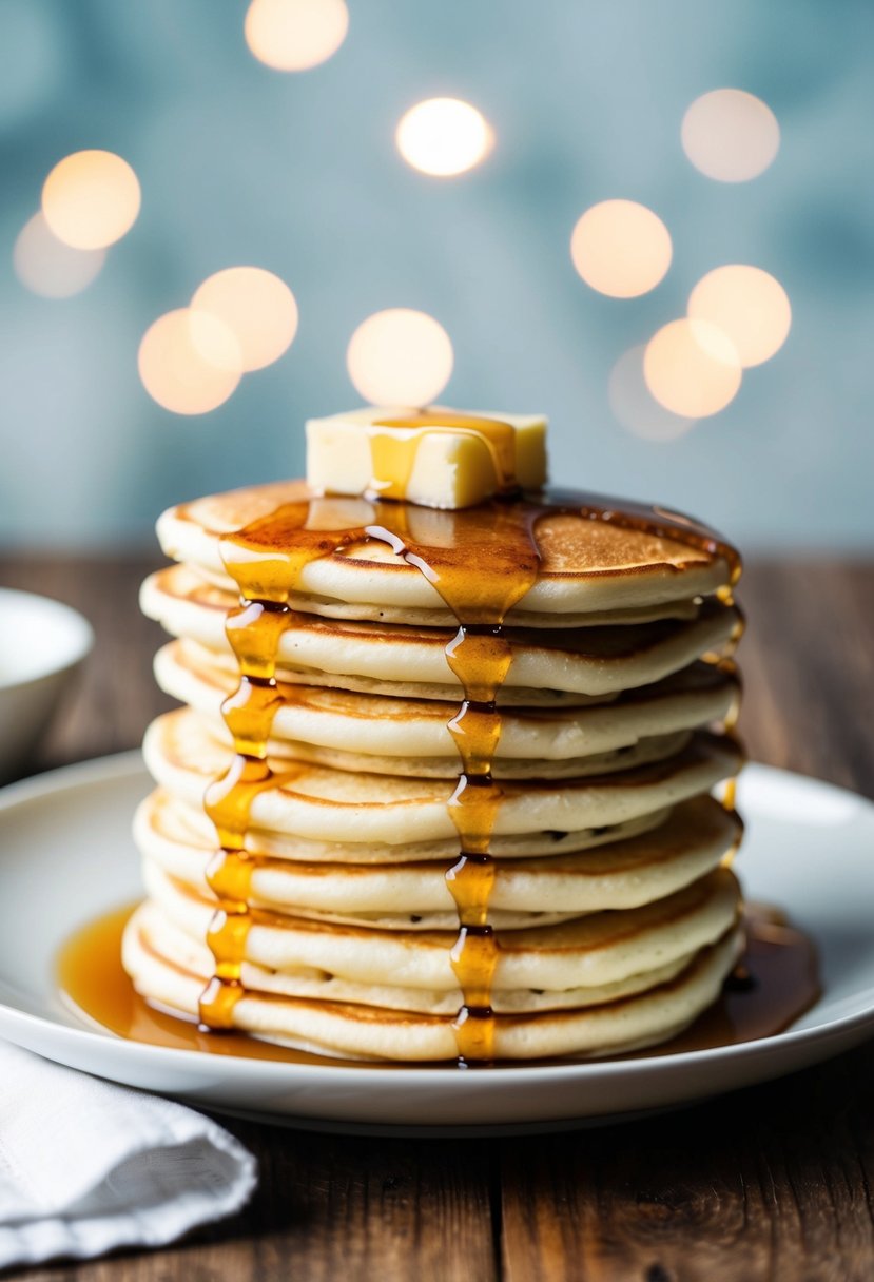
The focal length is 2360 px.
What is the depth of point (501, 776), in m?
0.452
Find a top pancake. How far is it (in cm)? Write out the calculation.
Location: (393, 583)
Endpoints: (158, 532), (726, 574)
Size in the image = sqrt((726 - 158)^2 + (574 - 532)^2) = 570 px
True size ≈ 11.1 cm
Distance from the camera = focal length * true size / size in the image = 2360 * 11.1 / 570 = 46.0 cm
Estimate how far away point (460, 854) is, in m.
0.448
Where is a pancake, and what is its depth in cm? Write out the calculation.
Location: (427, 1026)
Endpoints: (150, 995), (730, 969)
Size in the image = sqrt((730 - 150)^2 + (995 - 969)^2) = 581 px
True size ≈ 11.2 cm
Distance from the camera = focal length * true size / size in the image = 2360 * 11.2 / 581 = 45.5 cm
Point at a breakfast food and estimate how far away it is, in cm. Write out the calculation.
Location: (441, 758)
Endpoints: (400, 414), (471, 1061)
Size in the image = sqrt((471 - 400)^2 + (1061 - 414)^2) = 651 px
True size ≈ 12.5 cm
Distance from the camera = focal length * true size / size in the image = 2360 * 12.5 / 651 = 45.3 cm
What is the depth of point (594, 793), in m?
0.455
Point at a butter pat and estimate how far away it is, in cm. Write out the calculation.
Location: (424, 454)
Endpoints: (307, 454), (545, 454)
Size in the image = 545 - 307 = 238 px
True size ≈ 4.9 cm
Distance from the camera = focal length * true size / size in the image = 2360 * 4.9 / 238 = 48.6 cm
